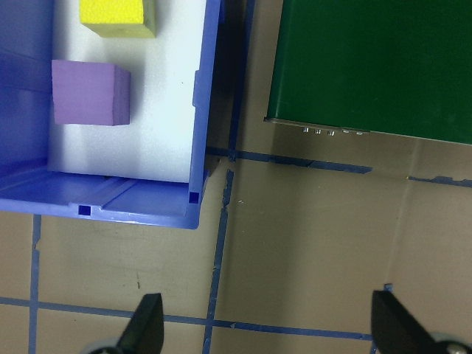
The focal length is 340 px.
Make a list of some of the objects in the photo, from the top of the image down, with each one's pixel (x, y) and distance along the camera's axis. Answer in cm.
yellow block: [134, 18], 31.7 cm
green box: [403, 67], 35.5 cm
purple block: [96, 94], 32.9 cm
blue plastic bin: [26, 186], 34.6 cm

